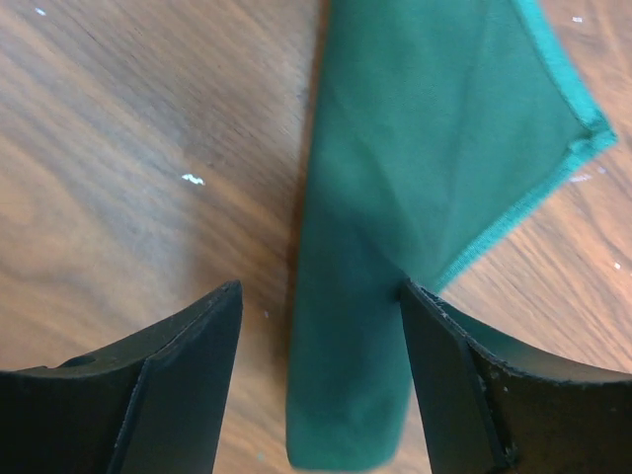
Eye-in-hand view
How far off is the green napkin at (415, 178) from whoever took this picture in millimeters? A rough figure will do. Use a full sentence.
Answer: From the viewpoint of this photo, the green napkin at (415, 178) is 161 mm away.
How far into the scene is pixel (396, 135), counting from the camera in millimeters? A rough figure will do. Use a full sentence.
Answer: As far as I can tell, pixel (396, 135) is 155 mm from the camera.
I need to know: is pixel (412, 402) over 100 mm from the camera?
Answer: yes
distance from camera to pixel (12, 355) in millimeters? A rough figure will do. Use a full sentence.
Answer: The distance between the camera and pixel (12, 355) comes out to 166 mm.
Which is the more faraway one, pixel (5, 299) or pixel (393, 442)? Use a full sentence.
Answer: Out of pixel (5, 299) and pixel (393, 442), the one further from the camera is pixel (393, 442).
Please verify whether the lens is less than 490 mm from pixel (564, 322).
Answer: yes
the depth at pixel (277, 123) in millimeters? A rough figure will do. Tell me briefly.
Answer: Pixel (277, 123) is at a depth of 152 mm.
